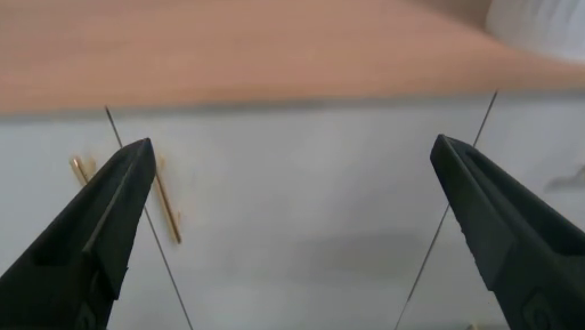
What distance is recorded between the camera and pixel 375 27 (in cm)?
42.9

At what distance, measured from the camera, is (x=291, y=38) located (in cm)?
40.6

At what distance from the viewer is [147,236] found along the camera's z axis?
0.480 metres

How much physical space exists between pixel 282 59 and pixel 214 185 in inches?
6.28

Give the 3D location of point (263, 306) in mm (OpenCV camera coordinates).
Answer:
(-54, 260, 670)

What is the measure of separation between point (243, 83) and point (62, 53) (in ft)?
0.706

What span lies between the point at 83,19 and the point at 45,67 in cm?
13.6

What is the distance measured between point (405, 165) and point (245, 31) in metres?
0.239

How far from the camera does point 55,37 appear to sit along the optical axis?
0.413 meters

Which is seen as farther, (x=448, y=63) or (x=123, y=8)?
(x=123, y=8)

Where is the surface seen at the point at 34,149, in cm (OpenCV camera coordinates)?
(-26.2, -1.6, 35.2)

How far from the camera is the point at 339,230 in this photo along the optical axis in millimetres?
511

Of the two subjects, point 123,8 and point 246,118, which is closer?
point 246,118

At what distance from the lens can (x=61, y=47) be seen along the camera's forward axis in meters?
0.390

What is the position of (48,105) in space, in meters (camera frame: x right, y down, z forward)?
(-0.221, -0.054, 0.315)

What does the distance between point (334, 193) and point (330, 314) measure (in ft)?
1.216

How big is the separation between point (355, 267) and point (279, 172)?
0.854 ft

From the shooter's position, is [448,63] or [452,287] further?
[452,287]

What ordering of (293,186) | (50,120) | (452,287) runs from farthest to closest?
(452,287)
(293,186)
(50,120)

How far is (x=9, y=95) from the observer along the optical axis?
0.314 metres

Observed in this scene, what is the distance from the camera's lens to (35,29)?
0.431 meters

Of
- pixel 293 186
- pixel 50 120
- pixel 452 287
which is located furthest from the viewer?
pixel 452 287

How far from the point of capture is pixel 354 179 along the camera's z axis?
0.437m
